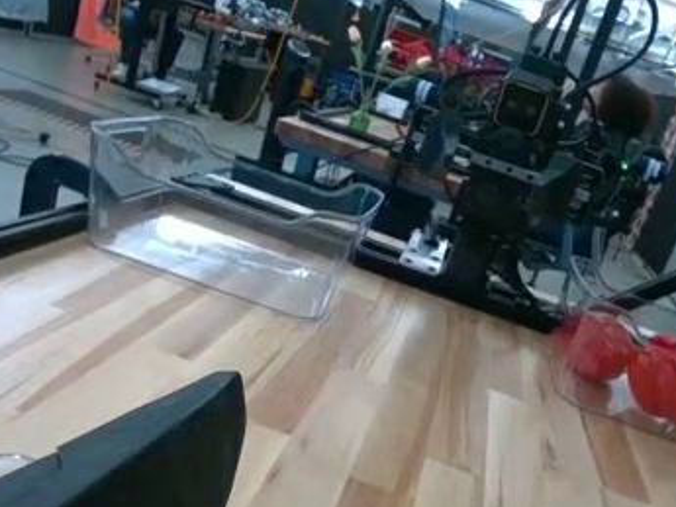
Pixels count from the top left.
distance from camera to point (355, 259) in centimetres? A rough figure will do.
78cm
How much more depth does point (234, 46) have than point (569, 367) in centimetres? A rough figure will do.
487cm
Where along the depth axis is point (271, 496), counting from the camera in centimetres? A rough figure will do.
36cm
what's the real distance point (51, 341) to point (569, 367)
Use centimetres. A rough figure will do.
49cm
